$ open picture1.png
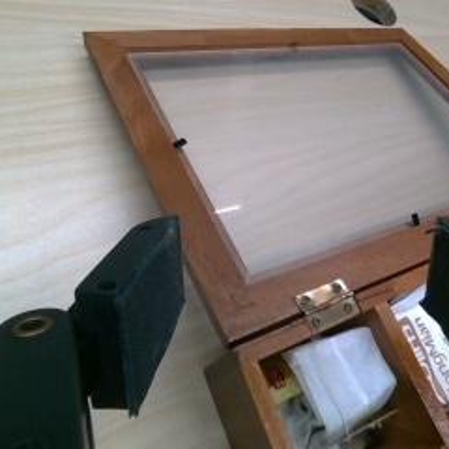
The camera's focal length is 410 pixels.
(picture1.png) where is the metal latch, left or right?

right

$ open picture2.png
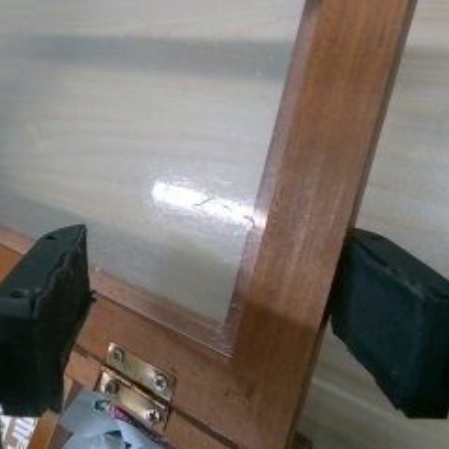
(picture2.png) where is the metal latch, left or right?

left

